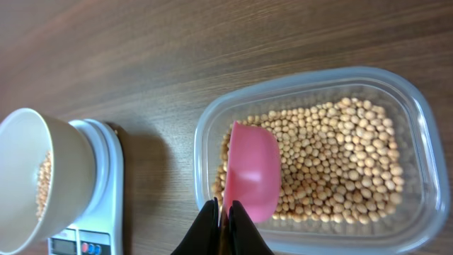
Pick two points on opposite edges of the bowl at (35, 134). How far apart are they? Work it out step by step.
Physical size: about 13.4 cm
Edges: (47, 116), (47, 237)
Size in pixels = 237 - 116 = 121 px
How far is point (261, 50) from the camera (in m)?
0.260
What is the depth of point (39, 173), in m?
0.344
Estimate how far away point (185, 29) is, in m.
0.318
